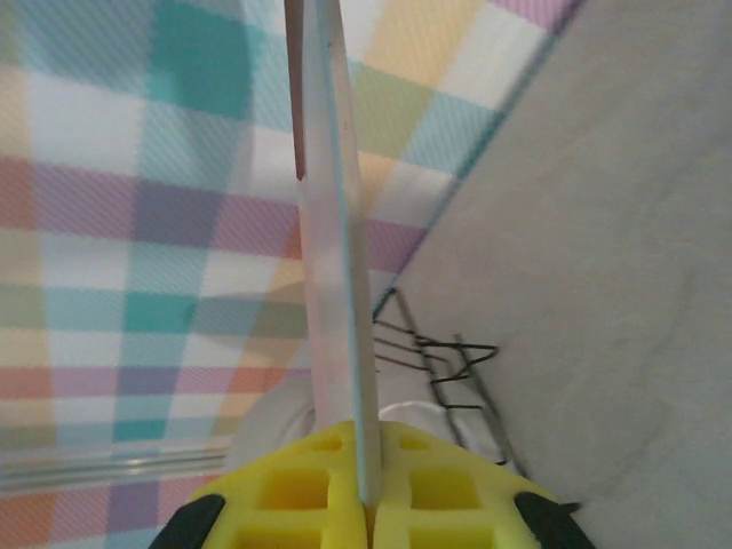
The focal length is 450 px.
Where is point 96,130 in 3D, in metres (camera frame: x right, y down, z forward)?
(-0.238, -0.131, 0.402)

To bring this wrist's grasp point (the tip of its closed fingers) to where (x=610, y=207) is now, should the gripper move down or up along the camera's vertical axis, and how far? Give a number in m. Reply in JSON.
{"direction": "up", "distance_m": 0.089}

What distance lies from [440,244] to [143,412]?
600mm

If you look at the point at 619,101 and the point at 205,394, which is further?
the point at 205,394

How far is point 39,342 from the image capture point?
0.588 meters

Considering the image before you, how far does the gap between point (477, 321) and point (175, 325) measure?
0.413 m

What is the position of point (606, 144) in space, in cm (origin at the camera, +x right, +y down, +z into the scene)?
(19.9, -10.7, 36.1)

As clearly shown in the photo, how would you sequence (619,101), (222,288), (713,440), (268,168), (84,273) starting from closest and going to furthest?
(713,440), (619,101), (268,168), (84,273), (222,288)

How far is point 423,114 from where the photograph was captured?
1.552 feet

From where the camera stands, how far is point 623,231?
34.2 centimetres

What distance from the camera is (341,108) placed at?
0.074 m

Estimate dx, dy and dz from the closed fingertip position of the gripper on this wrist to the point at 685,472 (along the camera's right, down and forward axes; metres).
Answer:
(0.213, 0.095, 0.201)

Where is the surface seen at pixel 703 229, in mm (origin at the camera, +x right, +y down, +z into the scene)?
(227, -31, 294)

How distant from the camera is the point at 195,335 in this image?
0.658 meters

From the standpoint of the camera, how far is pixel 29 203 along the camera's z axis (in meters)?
0.437

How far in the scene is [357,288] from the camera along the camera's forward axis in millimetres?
73

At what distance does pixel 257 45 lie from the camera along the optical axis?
1.257 ft

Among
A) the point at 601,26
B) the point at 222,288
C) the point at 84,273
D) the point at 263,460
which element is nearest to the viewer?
the point at 263,460

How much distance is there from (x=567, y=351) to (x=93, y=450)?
0.861 meters

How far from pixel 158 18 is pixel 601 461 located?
0.489 m

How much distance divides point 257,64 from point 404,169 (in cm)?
20.0

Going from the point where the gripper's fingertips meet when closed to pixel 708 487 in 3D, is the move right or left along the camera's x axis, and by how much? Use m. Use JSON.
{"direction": "right", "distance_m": 0.218}

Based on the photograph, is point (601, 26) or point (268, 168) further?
point (268, 168)

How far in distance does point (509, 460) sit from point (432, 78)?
37.6 cm

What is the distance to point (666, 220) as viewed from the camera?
31.6cm

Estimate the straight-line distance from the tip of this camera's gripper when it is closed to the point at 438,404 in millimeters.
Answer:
344

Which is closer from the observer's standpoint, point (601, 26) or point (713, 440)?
point (713, 440)
